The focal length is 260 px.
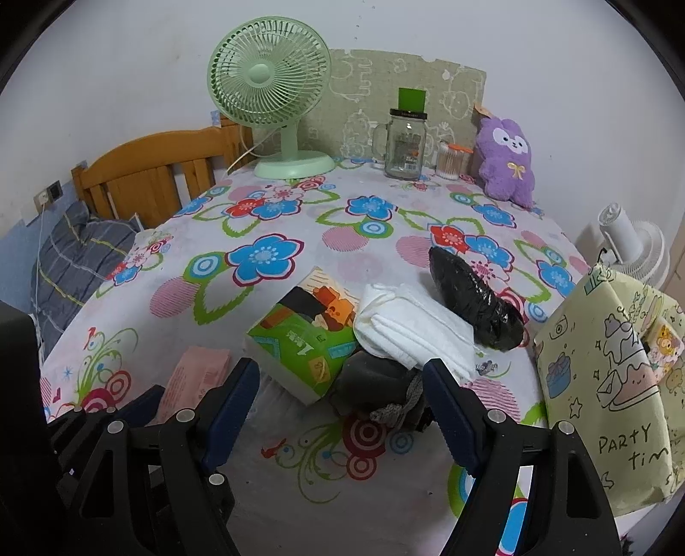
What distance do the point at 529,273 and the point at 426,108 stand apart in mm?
450

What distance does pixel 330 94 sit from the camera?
484 millimetres

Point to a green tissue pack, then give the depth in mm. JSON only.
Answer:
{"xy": [306, 336], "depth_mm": 141}

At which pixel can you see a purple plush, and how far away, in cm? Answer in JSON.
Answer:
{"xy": [507, 161], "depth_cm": 40.4}

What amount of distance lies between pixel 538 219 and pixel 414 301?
1.492ft

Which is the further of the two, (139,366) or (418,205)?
(418,205)

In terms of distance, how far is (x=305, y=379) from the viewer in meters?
0.13

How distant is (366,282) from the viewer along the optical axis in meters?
0.24

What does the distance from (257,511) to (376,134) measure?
66.8 cm

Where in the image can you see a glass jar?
(405, 143)

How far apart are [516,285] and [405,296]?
18.6 cm

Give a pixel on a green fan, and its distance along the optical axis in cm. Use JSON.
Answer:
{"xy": [274, 99], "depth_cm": 33.2}

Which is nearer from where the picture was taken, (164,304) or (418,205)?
(164,304)

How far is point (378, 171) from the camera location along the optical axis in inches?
19.95

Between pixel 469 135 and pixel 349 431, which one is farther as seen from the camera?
pixel 469 135

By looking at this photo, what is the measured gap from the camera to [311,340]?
0.14 m

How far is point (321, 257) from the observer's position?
0.897 feet

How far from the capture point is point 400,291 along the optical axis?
0.15 meters

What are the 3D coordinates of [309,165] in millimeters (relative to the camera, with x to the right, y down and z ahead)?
(-60, -249, 469)

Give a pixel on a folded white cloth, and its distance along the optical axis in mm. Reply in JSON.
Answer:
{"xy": [411, 329], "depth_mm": 130}

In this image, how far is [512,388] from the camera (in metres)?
0.16

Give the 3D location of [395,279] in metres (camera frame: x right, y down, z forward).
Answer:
(0.052, -0.013, 0.248)
